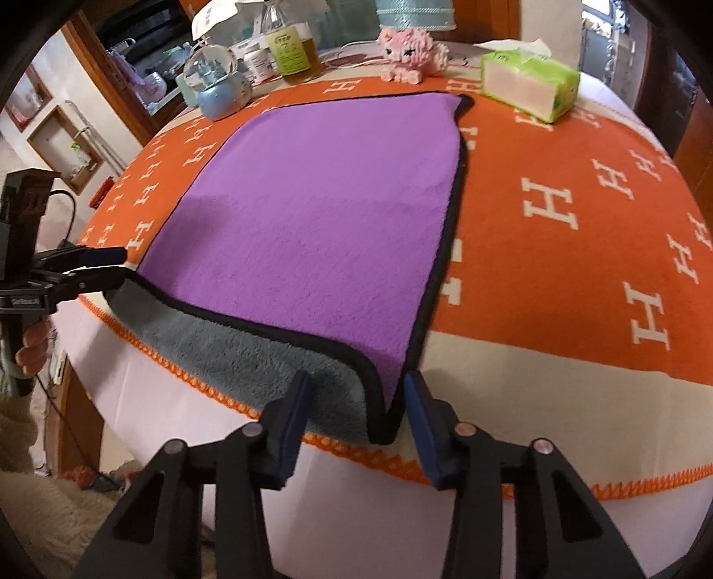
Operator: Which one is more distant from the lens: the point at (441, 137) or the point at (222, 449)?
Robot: The point at (441, 137)
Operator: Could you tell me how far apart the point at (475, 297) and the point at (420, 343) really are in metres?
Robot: 0.042 m
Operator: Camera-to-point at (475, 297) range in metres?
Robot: 0.145 m
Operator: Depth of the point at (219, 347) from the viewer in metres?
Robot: 0.150 m
